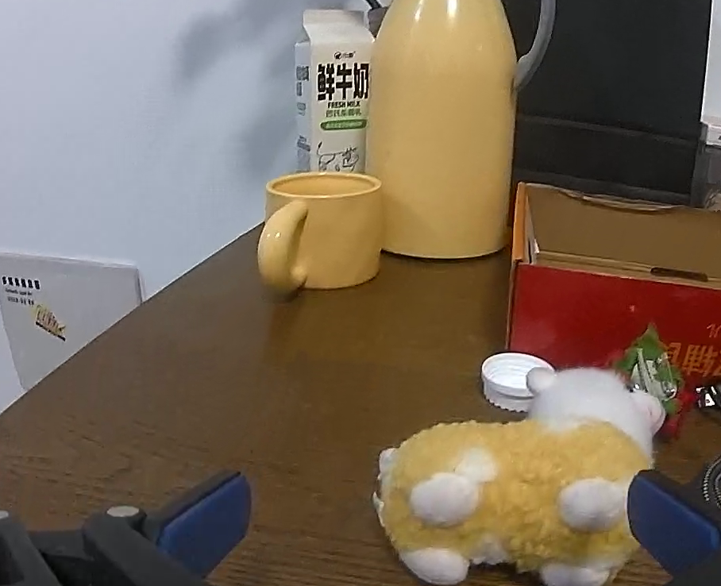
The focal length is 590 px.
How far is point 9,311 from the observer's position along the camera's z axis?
1.117 metres

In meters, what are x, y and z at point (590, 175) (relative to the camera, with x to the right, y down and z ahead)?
(0.248, -0.132, 0.607)

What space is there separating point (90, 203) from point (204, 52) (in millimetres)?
347

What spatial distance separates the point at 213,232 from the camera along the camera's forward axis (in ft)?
2.976

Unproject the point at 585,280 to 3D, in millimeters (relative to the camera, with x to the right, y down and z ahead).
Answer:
(123, -8, 309)

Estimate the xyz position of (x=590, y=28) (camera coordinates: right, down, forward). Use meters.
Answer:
(0.237, -0.290, 0.559)

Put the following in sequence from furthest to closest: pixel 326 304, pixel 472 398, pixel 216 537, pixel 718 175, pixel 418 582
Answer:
pixel 718 175 > pixel 326 304 > pixel 472 398 > pixel 418 582 > pixel 216 537

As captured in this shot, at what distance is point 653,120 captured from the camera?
1.840 feet

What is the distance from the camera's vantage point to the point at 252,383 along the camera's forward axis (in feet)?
1.123

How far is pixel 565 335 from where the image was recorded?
32.5 cm

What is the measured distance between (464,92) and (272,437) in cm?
33.2

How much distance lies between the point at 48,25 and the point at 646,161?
0.965m

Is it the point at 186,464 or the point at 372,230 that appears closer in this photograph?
the point at 186,464

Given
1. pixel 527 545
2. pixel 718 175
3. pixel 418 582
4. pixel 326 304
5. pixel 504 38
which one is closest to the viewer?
pixel 527 545

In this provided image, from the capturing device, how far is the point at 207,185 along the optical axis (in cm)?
88.2

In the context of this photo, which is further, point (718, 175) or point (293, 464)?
point (718, 175)

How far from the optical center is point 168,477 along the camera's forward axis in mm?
262

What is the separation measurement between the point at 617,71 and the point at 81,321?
0.987 metres

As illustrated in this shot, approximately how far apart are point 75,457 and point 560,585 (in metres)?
0.237

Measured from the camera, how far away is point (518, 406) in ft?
1.001

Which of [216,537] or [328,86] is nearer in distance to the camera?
[216,537]

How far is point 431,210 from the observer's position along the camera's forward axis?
1.681ft

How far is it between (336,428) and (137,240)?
0.771m
